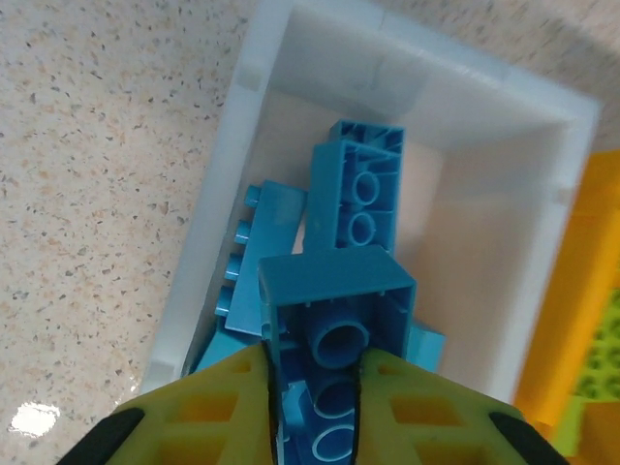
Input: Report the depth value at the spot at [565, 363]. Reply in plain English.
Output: Roughly 13.4 centimetres.
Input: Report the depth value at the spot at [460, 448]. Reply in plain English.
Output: Roughly 5.7 centimetres.
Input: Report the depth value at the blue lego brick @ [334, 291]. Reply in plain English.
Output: Roughly 7.8 centimetres.
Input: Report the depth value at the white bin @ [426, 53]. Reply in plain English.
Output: Roughly 11.8 centimetres.
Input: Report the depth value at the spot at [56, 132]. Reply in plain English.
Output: Roughly 16.9 centimetres.
